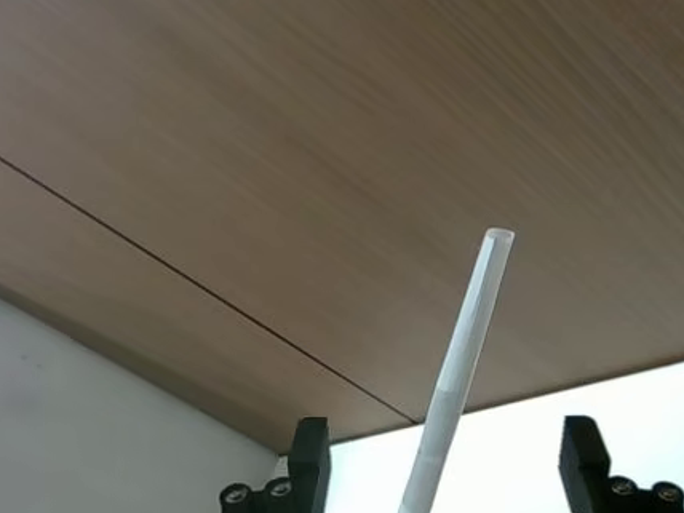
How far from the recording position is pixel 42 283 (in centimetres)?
76.5

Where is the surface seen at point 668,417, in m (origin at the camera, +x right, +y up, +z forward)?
(0.230, -0.113, 0.414)

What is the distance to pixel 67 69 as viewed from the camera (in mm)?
446

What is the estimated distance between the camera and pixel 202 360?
0.779 metres

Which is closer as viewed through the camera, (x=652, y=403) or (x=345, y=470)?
(x=652, y=403)

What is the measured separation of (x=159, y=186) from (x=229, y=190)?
0.066 m

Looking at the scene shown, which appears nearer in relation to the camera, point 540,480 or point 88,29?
point 88,29

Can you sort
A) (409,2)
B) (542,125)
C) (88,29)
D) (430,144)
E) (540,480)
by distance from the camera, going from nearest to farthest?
(409,2) → (542,125) → (430,144) → (88,29) → (540,480)

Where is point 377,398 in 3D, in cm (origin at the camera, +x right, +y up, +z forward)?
(4.0, -15.7, 68.3)

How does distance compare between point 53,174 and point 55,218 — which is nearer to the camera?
point 53,174

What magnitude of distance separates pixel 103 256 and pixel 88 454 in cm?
34.2

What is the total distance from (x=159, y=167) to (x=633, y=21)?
1.144ft

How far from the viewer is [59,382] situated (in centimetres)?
85.4

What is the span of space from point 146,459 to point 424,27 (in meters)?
0.754

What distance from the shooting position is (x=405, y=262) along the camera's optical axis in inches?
18.67

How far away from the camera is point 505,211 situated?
0.393 meters

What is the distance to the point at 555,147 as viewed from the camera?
0.342m

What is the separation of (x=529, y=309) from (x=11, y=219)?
51.3 centimetres

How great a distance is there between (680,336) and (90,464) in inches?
29.28

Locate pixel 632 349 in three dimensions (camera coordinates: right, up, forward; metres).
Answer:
(0.218, -0.069, 0.450)

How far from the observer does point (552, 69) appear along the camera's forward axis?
307mm

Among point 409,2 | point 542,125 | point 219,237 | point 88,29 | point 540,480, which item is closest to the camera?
point 409,2

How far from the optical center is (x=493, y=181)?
14.87 inches
